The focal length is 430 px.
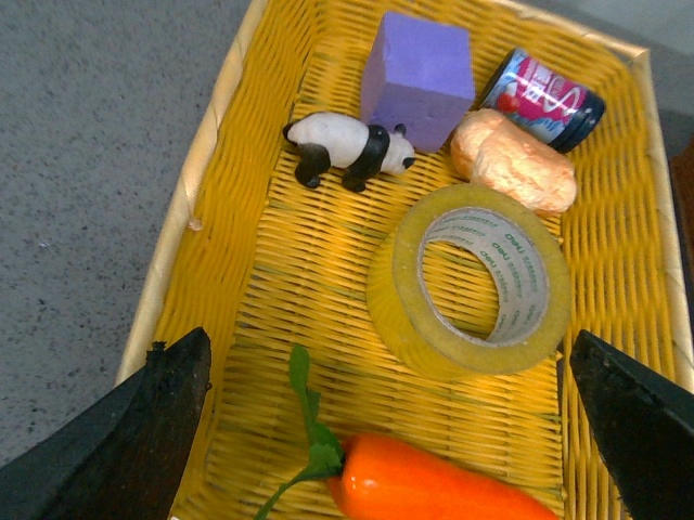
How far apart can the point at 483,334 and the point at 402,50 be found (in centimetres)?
18.5

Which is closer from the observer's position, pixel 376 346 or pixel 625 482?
pixel 625 482

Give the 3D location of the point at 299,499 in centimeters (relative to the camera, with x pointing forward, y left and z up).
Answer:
(22.2, 2.4, -12.0)

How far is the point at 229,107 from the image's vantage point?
22.3 cm

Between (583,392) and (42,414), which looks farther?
(42,414)

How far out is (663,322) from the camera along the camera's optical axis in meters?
0.255

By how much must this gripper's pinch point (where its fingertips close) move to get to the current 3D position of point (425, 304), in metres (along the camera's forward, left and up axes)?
(0.122, -0.031, -0.001)

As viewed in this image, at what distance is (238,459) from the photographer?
219mm

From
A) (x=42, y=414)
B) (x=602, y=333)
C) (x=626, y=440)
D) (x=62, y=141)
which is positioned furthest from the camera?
(x=602, y=333)

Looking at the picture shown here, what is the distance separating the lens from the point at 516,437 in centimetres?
26.5

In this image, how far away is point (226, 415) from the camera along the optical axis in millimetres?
224

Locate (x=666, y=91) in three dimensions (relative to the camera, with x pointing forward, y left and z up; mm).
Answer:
(431, -322, 176)

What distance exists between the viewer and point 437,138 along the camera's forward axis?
0.974ft

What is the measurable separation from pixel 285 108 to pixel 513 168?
154mm

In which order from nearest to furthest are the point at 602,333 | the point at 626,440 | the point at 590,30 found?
the point at 626,440 < the point at 602,333 < the point at 590,30

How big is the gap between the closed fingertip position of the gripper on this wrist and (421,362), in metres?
0.146

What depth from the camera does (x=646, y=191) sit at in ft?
0.950

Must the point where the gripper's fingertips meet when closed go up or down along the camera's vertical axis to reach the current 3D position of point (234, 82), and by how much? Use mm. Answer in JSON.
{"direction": "up", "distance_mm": 115}

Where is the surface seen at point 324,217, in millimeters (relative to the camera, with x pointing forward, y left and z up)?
(280, 14, 32)

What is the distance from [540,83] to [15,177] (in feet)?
1.123

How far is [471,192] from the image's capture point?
25.5 centimetres

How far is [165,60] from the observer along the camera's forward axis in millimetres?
296

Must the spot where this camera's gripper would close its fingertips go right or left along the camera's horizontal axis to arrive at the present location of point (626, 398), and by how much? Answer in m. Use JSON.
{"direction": "right", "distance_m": 0.044}

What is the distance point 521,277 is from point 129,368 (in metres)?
0.220

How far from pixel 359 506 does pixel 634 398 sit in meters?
0.156

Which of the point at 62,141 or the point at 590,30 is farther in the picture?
the point at 590,30

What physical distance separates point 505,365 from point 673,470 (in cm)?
15.4
